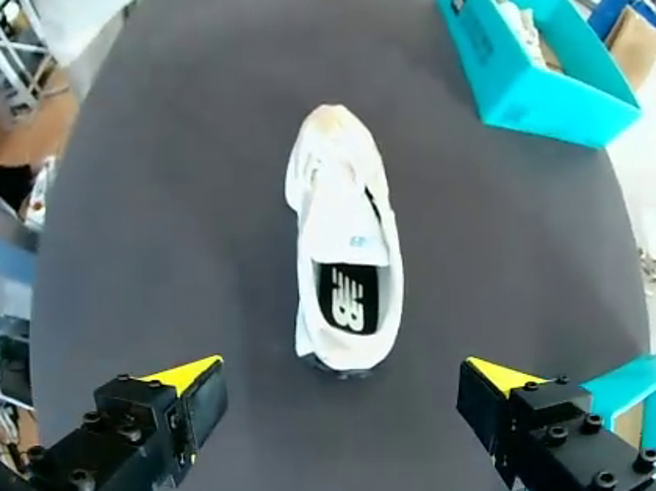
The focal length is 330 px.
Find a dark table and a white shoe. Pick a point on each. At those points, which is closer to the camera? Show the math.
Dark table: pixel (174, 172), depth: about 36.3 cm
White shoe: pixel (346, 252), depth: about 26.5 cm
Depths: 26.5 < 36.3
Answer: white shoe
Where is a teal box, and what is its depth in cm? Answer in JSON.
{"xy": [534, 71], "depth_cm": 32.8}
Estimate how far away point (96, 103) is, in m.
0.380
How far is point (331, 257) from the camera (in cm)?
26.3
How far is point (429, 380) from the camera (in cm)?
33.2
